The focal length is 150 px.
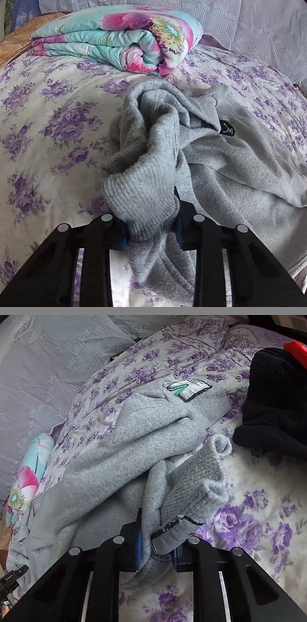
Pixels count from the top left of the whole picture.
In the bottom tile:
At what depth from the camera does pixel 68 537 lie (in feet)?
0.492

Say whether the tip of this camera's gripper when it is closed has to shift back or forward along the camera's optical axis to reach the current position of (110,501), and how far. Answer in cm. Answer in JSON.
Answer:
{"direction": "forward", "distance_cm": 3.8}

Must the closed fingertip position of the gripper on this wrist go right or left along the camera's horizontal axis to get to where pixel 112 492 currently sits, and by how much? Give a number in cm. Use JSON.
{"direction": "left", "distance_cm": 4.4}

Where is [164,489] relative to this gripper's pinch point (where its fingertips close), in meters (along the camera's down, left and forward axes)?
(-0.027, -0.005, -0.019)

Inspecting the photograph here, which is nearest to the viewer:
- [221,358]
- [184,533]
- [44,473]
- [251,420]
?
[184,533]

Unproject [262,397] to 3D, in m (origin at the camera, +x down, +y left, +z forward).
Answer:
(-0.080, -0.119, 0.111)

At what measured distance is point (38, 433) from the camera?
0.574 meters

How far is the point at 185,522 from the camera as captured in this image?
2.56 inches

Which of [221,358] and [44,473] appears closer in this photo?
[221,358]

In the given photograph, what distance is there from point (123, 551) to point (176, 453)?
100 mm

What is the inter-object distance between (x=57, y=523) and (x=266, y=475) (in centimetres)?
23.7

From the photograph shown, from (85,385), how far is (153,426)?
0.492m

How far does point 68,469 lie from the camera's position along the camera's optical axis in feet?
0.480

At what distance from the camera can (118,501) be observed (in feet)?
0.522

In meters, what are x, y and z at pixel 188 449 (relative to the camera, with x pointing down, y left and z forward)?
(-0.019, -0.035, 0.144)

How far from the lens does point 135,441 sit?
0.141 meters

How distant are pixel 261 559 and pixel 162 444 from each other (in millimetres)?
130

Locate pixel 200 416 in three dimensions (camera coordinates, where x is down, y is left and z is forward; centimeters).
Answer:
(-5.8, -5.2, 15.0)

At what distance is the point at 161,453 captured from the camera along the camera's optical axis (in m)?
0.136

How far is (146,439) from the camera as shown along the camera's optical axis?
140mm

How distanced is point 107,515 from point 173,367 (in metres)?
0.377

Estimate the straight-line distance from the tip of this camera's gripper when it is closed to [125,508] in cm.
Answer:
3.9

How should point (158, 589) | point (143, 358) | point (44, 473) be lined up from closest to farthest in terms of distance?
point (158, 589)
point (143, 358)
point (44, 473)

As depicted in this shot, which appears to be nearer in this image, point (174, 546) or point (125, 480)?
point (174, 546)

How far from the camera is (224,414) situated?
0.158 metres

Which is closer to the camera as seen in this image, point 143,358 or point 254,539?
point 254,539

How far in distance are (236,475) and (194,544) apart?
0.240ft
